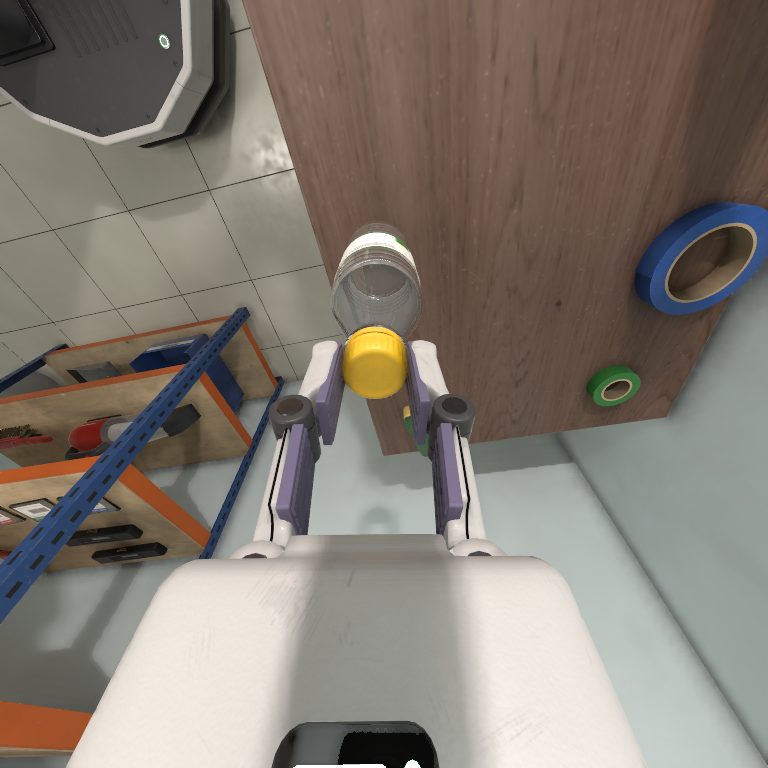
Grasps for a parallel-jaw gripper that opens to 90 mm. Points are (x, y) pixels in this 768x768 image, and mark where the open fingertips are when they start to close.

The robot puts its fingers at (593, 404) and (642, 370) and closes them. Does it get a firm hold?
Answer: Yes

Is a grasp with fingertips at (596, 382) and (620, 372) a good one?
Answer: No

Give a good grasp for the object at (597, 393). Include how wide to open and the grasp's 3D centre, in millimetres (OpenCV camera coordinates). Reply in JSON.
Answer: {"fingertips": [[583, 400], [638, 365]], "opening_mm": 83, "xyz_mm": [335, 0, 440]}

